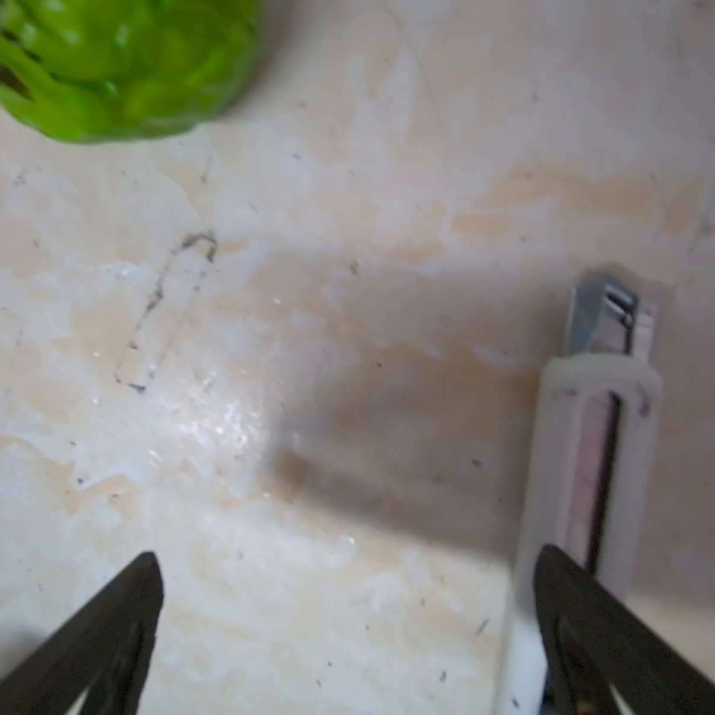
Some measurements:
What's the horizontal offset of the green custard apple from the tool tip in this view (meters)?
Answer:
0.047 meters to the left
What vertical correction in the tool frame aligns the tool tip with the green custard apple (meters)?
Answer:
0.098 meters up
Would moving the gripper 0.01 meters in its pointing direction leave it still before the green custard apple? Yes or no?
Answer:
yes
